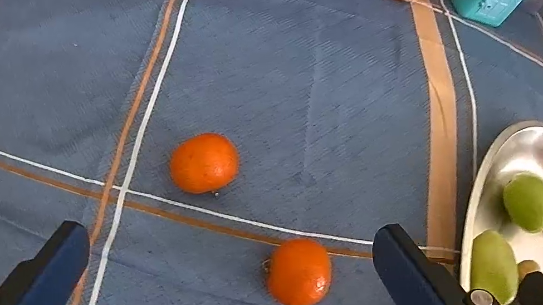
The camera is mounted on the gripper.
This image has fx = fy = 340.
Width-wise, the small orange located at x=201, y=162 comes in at 0.036 meters.
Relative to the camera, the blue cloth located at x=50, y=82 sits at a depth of 0.217 meters.
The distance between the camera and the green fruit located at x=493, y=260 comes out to 0.147 meters.
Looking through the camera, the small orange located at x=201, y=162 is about 0.170 meters away.
